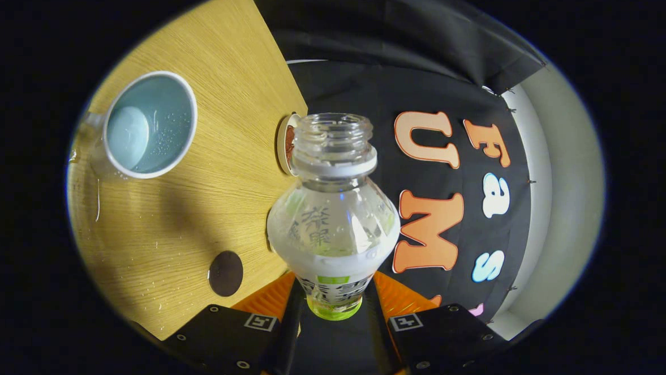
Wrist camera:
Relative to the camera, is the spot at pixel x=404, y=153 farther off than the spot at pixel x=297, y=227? yes
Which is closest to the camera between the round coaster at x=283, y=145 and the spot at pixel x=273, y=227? spot at pixel x=273, y=227
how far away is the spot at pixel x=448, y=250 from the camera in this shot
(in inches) 23.8
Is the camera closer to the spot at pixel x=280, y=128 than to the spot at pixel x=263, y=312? no
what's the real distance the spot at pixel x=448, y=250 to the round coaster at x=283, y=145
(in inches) 29.5
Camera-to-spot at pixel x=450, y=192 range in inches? 25.9
